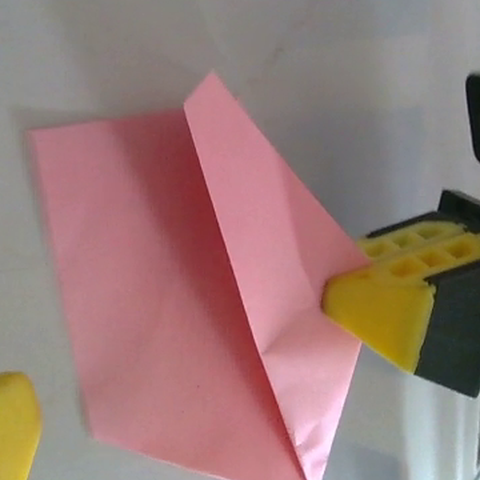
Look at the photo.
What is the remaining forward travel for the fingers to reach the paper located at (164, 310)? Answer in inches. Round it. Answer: 3 in.
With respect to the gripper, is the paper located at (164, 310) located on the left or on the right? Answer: Left.
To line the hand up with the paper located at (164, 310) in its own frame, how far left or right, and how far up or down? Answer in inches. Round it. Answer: Left by 2 in, down by 2 in.
